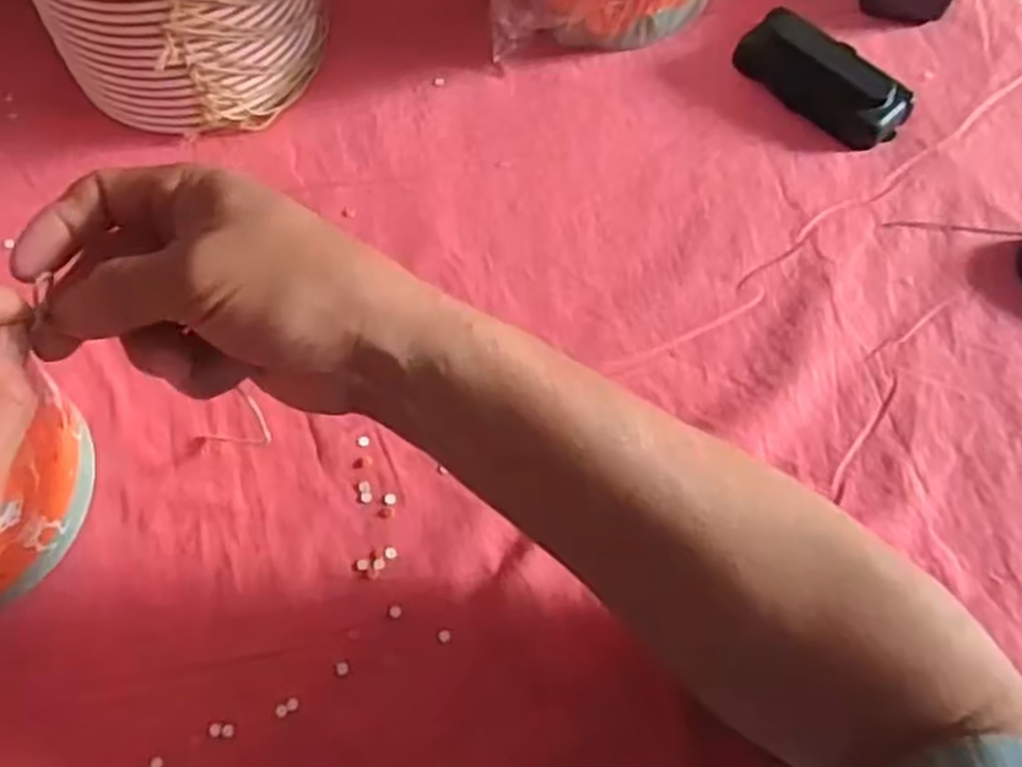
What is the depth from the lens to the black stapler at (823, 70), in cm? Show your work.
Opposite edges: (750, 29), (895, 134)
Physical size across the line of sight ≈ 11.1 cm
Apparent size = √((895 - 750)² + (134 - 29)²) = 179 px
Focal length ≈ 830 px
Distance from the camera = focal length · physical size / apparent size = 830 · 11.1 / 179 = 51.5 cm
